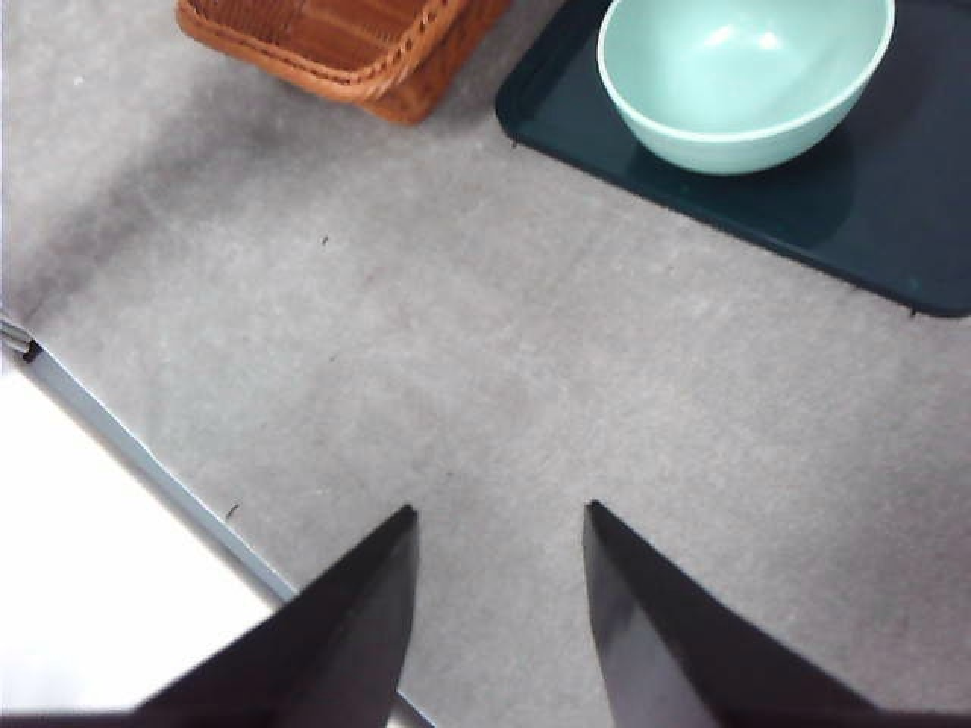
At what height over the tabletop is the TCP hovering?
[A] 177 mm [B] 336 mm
[A]
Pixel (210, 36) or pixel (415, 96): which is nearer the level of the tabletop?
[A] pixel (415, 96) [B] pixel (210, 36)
[A]
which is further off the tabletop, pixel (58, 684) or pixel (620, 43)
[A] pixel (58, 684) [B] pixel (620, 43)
[B]
